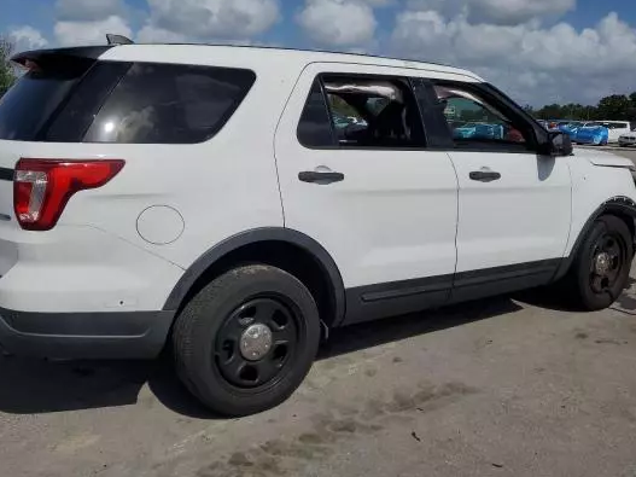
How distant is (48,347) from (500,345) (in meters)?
2.92

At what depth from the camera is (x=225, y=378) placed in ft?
10.8

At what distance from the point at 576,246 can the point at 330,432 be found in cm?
265

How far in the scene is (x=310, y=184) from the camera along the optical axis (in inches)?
133

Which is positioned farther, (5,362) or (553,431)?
(5,362)

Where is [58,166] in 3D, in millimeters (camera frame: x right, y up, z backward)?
(-1098, 306, -2757)

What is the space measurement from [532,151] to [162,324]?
283 cm

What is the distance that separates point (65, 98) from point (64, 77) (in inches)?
6.7

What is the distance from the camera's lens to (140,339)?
3.02 meters

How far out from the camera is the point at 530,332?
15.7ft

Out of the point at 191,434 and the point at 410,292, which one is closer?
the point at 191,434

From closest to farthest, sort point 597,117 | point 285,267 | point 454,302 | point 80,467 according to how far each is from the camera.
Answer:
point 80,467
point 285,267
point 454,302
point 597,117

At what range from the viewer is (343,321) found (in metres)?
3.71

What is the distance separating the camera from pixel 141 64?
3.06 metres

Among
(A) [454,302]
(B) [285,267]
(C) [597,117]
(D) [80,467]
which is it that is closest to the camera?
(D) [80,467]

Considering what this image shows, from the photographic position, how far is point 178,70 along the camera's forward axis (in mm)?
3143

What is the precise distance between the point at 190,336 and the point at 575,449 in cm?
189

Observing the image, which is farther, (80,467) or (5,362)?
(5,362)

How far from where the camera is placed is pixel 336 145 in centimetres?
354

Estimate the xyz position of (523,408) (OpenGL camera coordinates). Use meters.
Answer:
(1.09, -0.91, -3.57)

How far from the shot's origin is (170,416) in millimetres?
3385

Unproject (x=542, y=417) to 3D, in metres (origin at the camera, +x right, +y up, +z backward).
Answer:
(1.17, -0.93, -3.48)

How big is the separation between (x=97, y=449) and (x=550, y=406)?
92.5 inches
